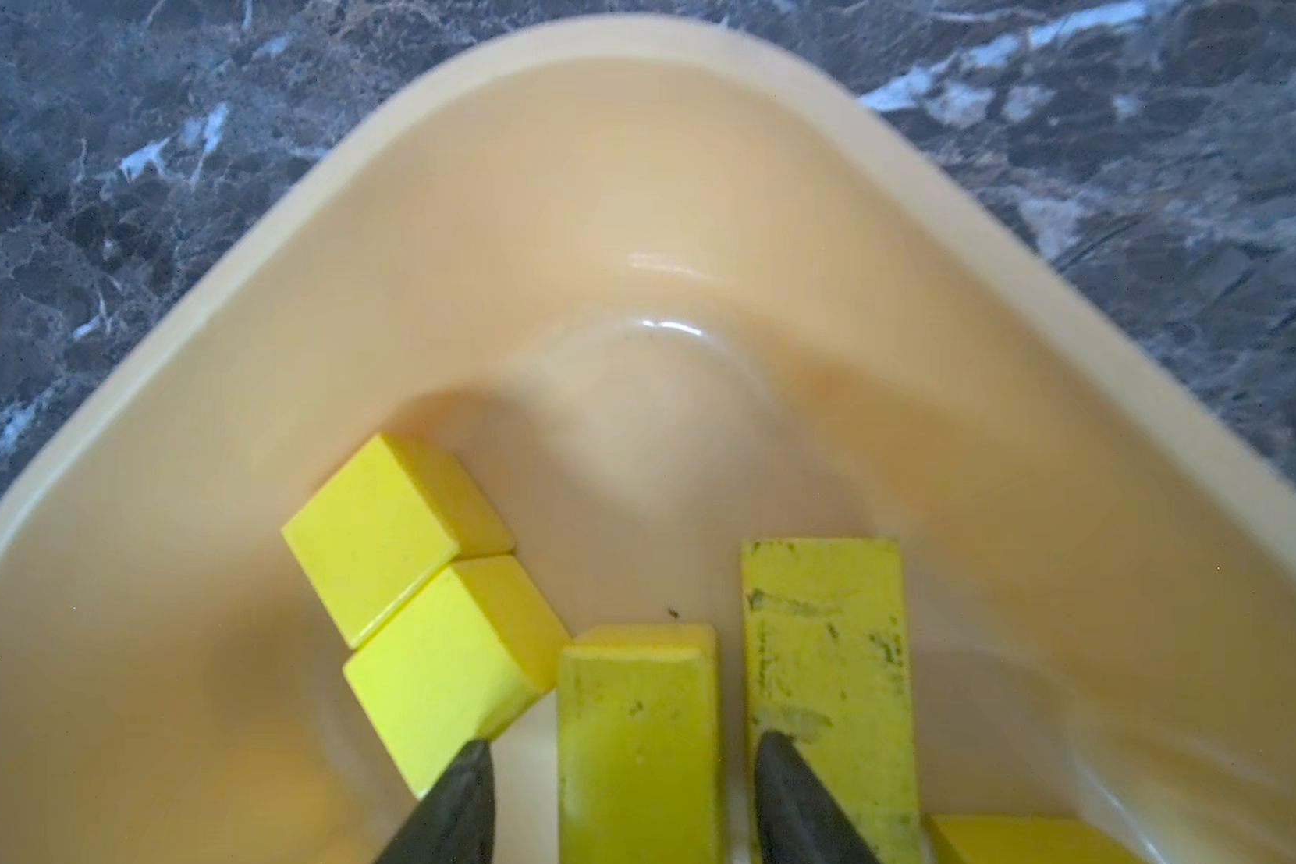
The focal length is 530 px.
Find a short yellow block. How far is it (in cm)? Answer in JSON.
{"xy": [451, 671], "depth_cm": 9.9}
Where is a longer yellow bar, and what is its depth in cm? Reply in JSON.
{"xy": [825, 606], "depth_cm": 10.2}
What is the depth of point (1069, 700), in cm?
10.2
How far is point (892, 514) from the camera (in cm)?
11.2
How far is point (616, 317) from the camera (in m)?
0.125
